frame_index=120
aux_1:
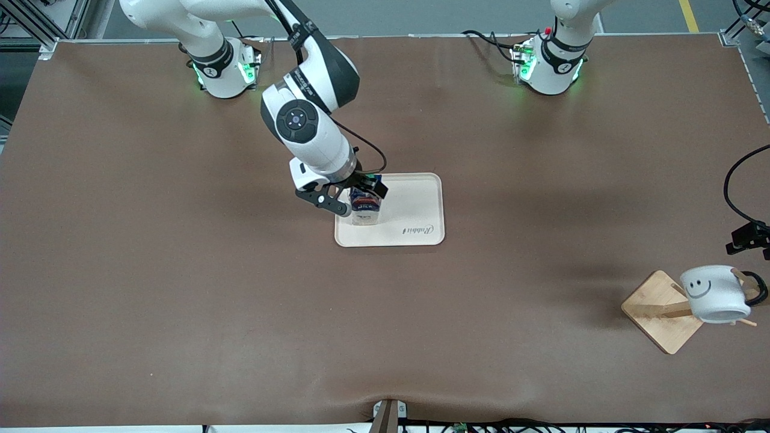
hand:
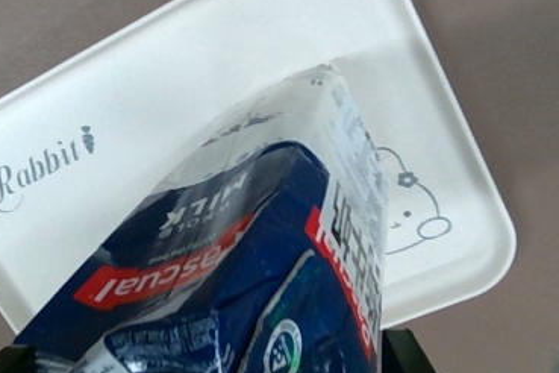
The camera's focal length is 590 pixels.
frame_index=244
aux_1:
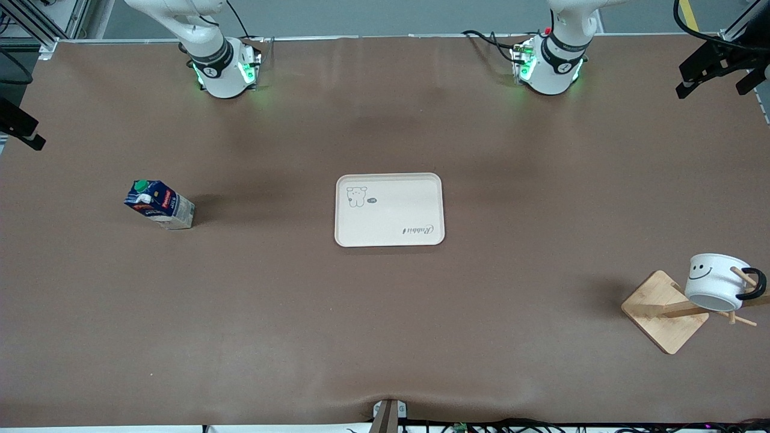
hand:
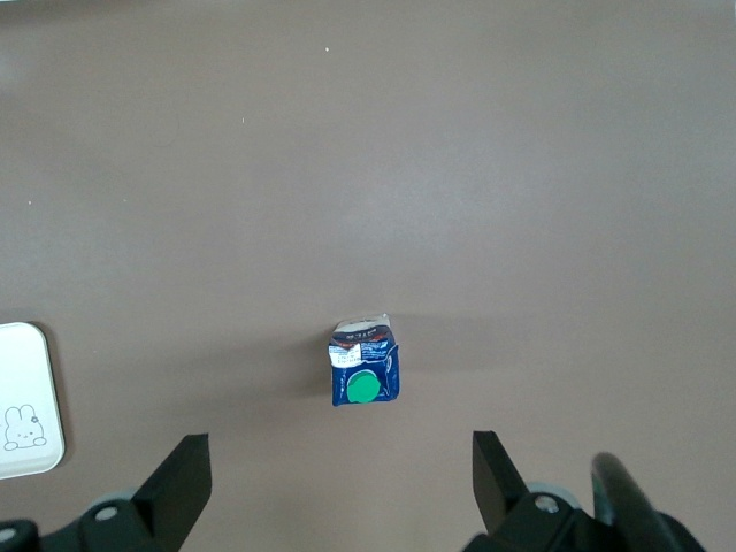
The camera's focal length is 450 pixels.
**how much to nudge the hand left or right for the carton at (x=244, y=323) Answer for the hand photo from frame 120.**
Just about 1.0 cm to the right.

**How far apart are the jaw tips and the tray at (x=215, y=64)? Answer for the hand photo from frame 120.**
17.8 cm away.

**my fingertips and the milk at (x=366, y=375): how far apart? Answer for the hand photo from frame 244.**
I'd put it at 28.7 cm.

